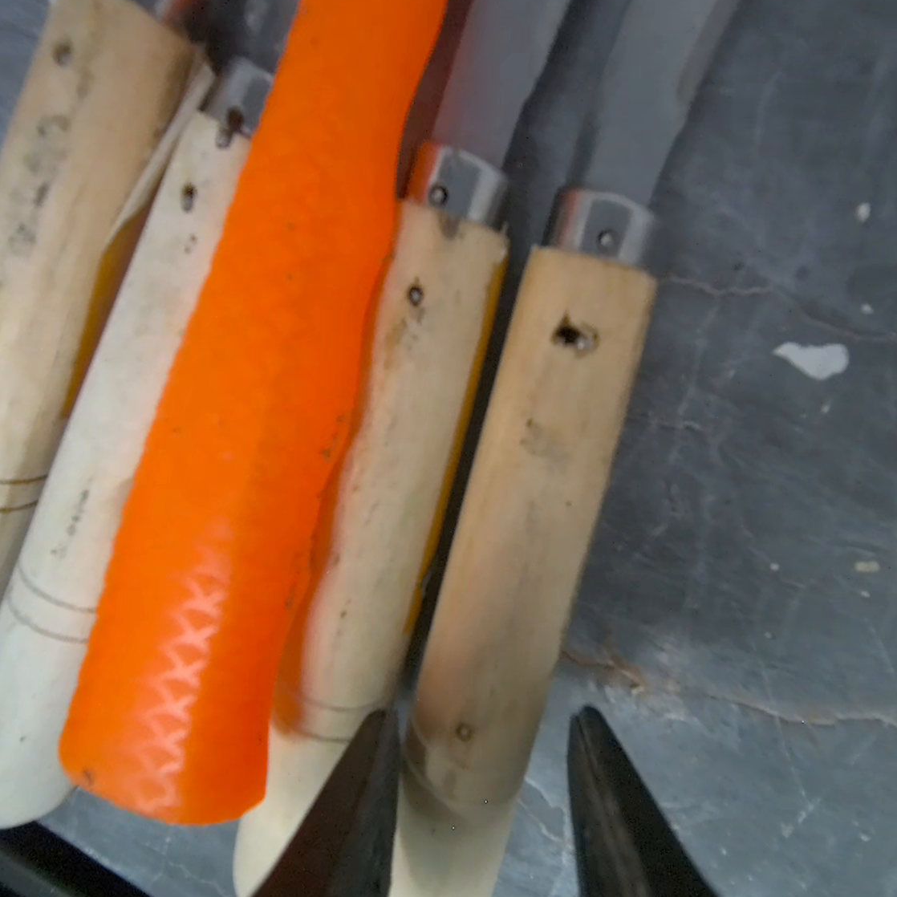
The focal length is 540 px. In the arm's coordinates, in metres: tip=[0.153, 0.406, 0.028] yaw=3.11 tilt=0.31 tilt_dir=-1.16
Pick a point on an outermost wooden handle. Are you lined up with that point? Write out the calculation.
Outermost wooden handle: at (529, 493)
Spot straight below the gripper: (489, 738)
Error right in the picture ~ 0.007 m
Error up in the picture ~ 0.044 m
Picture right, in the arm's axes = (cos(yaw), sin(yaw)) = (cos(3.11), sin(3.11)) = (-1.000, 0.032)
Picture up, in the arm's axes = (-sin(yaw), cos(yaw)) = (-0.032, -1.000)
Move = error right * picture right + error up * picture up = 0.007 * (-1.000, 0.032) + 0.044 * (-0.032, -1.000) = (-0.008, -0.044) m
Target = tip + move = (0.153, 0.406) + (-0.008, -0.044) = (0.145, 0.362) m
Distance to move = sqrt((-0.008)**2 + (-0.044)**2) = 0.045 m
Lined up (within 0.02 m)? 0.045 >= 0.02, so no
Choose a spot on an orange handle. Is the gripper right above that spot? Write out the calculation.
Orange handle: at (265, 417)
Spot straight below the gripper: (489, 738)
Error right in the picture ~ -0.030 m
Error up in the picture ~ 0.055 m
Picture right, in the arm's axes = (cos(yaw), sin(yaw)) = (cos(3.11), sin(3.11)) = (-1.000, 0.032)
Picture up, in the arm's axes = (-sin(yaw), cos(yaw)) = (-0.032, -1.000)
Move = error right * picture right + error up * picture up = -0.030 * (-1.000, 0.032) + 0.055 * (-0.032, -1.000) = (0.028, -0.056) m
Target = tip + move = (0.153, 0.406) + (0.028, -0.056) = (0.181, 0.350) m
Distance to move = sqrt(0.028**2 + (-0.056)**2) = 0.063 m
Lined up (within 0.02 m)? 0.063 >= 0.02, so no
